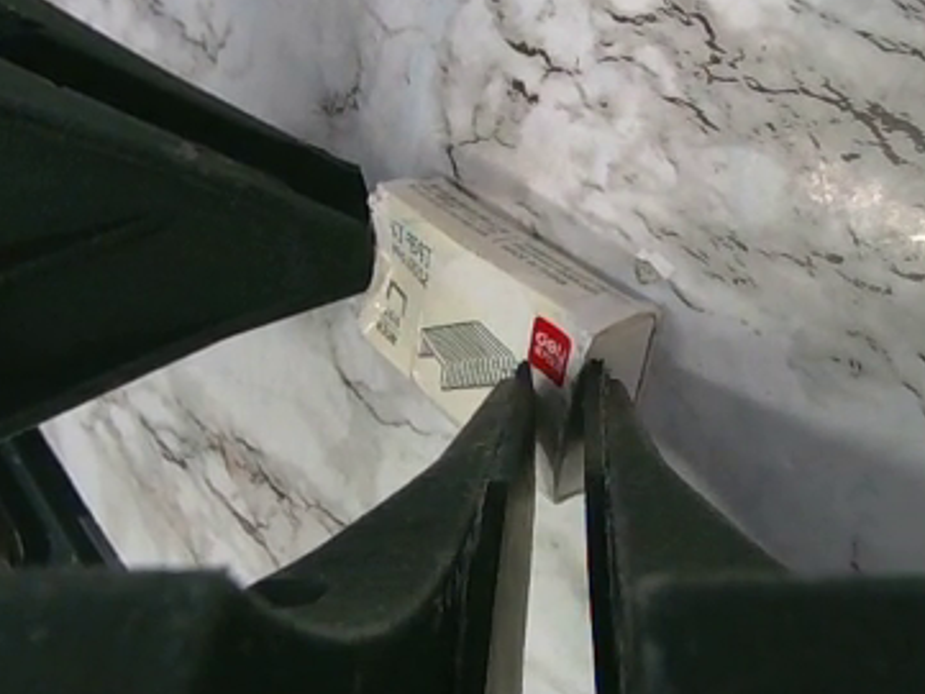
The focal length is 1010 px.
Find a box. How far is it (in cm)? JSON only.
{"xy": [472, 298], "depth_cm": 15.9}
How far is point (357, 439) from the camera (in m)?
0.218
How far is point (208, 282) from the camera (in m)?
0.165
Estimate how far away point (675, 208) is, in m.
0.147
